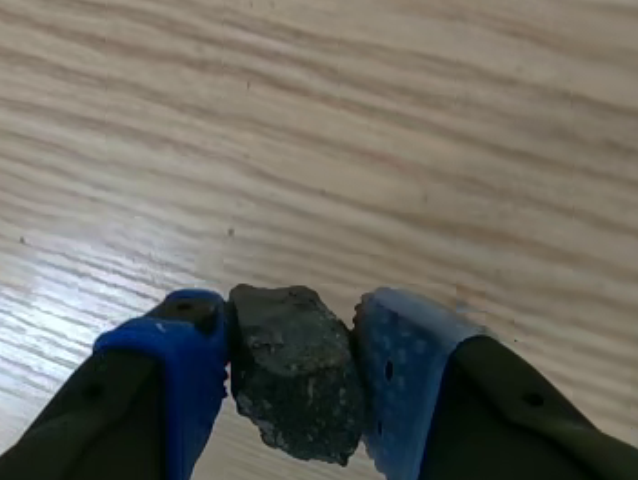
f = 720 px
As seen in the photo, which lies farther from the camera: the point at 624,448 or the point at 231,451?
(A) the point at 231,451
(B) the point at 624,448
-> A
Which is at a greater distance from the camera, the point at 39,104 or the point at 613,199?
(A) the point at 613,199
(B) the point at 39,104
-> B
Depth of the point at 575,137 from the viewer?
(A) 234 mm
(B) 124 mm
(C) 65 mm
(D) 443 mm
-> B
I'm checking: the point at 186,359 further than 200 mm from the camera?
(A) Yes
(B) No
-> B
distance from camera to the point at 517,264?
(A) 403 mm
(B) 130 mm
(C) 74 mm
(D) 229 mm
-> B
